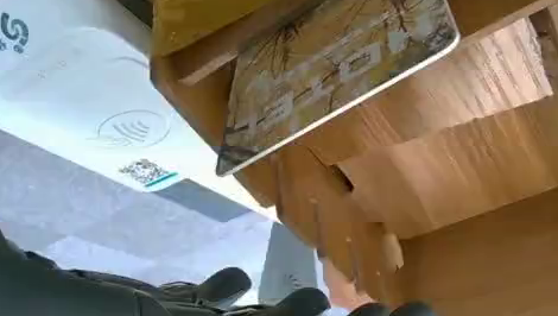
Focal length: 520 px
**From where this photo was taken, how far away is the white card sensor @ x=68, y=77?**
approximately 20.2 cm

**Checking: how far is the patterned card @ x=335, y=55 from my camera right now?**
approximately 10.8 cm

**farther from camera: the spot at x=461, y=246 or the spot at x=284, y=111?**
the spot at x=461, y=246

